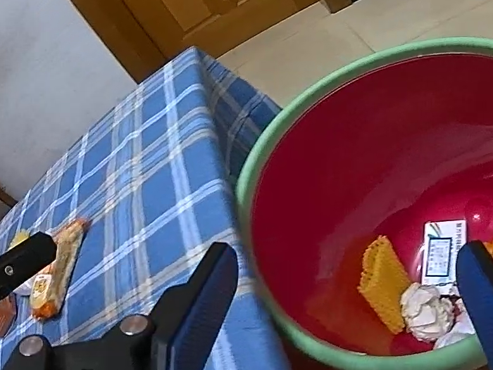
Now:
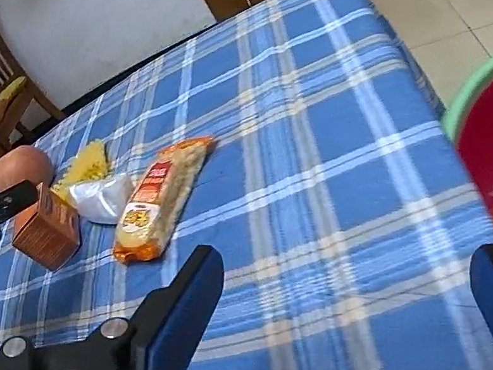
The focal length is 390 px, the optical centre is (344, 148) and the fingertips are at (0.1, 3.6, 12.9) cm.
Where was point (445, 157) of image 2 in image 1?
[217, 209]
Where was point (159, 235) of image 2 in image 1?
[55, 296]
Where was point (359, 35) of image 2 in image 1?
[183, 112]
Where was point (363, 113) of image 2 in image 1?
[173, 181]
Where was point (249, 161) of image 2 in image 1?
[107, 232]
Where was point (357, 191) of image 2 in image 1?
[161, 246]
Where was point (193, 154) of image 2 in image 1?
[73, 232]
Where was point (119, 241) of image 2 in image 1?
[31, 305]
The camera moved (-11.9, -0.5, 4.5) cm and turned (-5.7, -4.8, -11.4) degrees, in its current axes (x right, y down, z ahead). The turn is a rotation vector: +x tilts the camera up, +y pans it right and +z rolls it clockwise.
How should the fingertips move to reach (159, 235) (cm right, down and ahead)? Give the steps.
Same point in image 1: (55, 296)
Lens distortion: too large to triangulate
Depth ≈ 22.3 cm
Right of the camera ≈ -11.7 cm
Down from the camera ≈ 5.5 cm
Offset = (right, down, depth) - fingertips = (-11.7, 5.5, 22.3) - (0.1, 3.6, 12.9) = (-11.8, 1.9, 9.4) cm
If I closed now, would that point be between the fingertips? no
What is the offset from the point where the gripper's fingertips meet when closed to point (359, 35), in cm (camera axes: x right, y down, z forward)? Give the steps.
Same point in image 1: (183, 112)
Lens distortion: too large to triangulate
Depth ≈ 29.8 cm
Right of the camera ≈ 1.1 cm
Down from the camera ≈ -8.9 cm
Offset = (right, down, depth) - fingertips = (1.1, -8.9, 29.8) - (0.1, 3.6, 12.9) = (1.0, -12.5, 16.9) cm
If I closed now, would that point be between the fingertips? no
